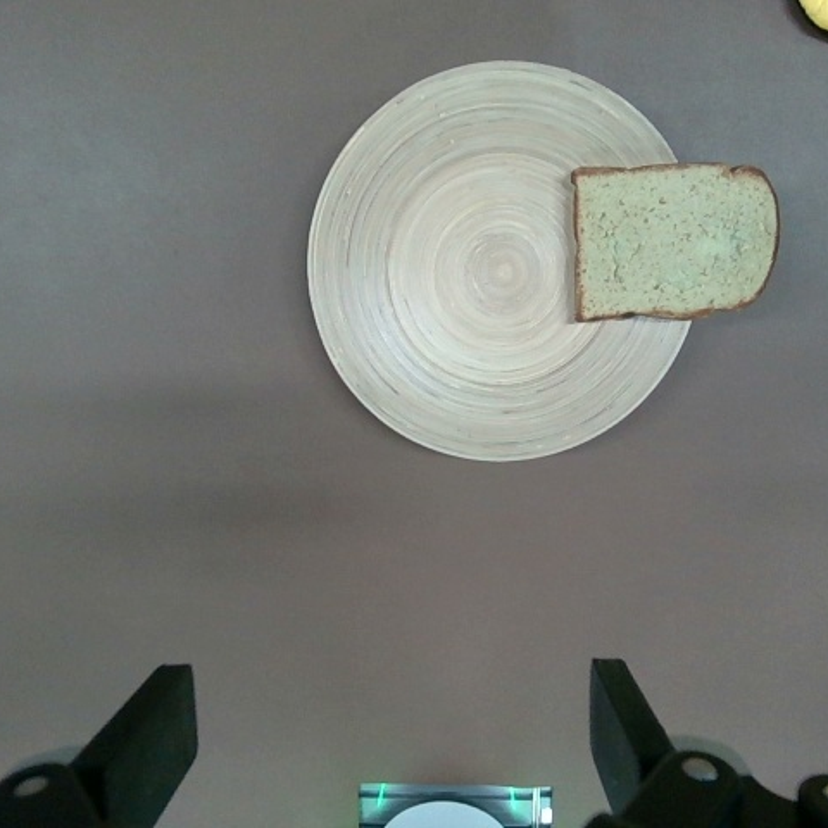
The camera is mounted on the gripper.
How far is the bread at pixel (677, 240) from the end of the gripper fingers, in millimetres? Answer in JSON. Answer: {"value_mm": 419}
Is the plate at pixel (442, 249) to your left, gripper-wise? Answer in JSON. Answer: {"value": false}
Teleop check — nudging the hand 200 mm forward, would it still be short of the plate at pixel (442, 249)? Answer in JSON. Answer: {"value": true}
